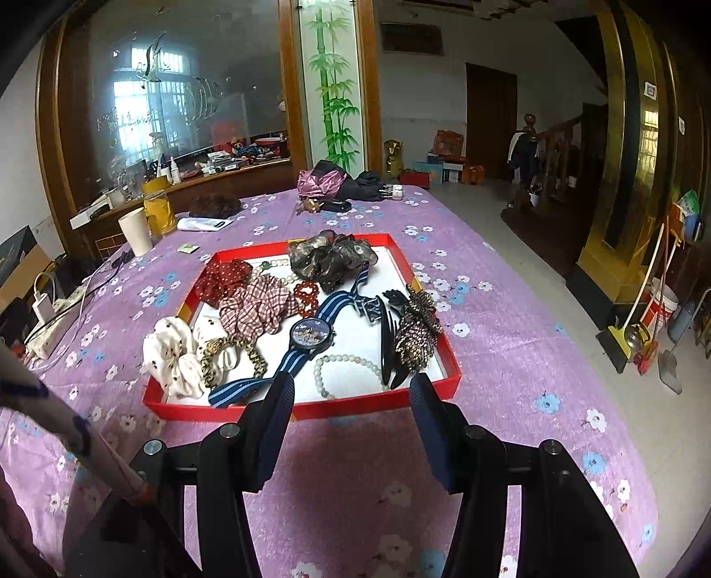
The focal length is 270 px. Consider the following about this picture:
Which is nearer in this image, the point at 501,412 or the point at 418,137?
the point at 501,412

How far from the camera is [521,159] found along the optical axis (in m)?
2.07

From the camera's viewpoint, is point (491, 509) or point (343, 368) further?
point (343, 368)

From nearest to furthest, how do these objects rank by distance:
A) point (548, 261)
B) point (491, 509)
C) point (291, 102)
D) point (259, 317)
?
1. point (491, 509)
2. point (259, 317)
3. point (291, 102)
4. point (548, 261)

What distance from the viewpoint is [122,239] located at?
85.5 centimetres

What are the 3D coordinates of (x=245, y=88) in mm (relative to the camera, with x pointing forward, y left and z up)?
(745, 397, 749)

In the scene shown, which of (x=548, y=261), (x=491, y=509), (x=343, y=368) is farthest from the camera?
(x=548, y=261)

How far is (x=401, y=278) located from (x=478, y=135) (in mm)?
4568

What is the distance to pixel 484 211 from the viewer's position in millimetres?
2724

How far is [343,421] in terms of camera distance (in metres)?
0.19

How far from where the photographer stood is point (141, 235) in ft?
1.58

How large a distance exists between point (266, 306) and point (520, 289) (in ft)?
1.00

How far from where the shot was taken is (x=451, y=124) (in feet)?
11.79

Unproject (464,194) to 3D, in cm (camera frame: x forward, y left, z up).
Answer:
(325.6, -142.9, 125.9)

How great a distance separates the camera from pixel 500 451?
6.0cm

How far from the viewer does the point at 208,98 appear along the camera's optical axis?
0.75 m

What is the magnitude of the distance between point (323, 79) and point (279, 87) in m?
0.15

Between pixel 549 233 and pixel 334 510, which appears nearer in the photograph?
pixel 334 510

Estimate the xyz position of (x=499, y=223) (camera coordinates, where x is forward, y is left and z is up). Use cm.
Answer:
(246.2, -145.9, 68.6)

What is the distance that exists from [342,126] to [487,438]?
3.411ft

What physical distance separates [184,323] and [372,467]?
0.690 ft

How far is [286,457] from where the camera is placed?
0.16 meters

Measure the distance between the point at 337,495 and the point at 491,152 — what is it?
4894 millimetres
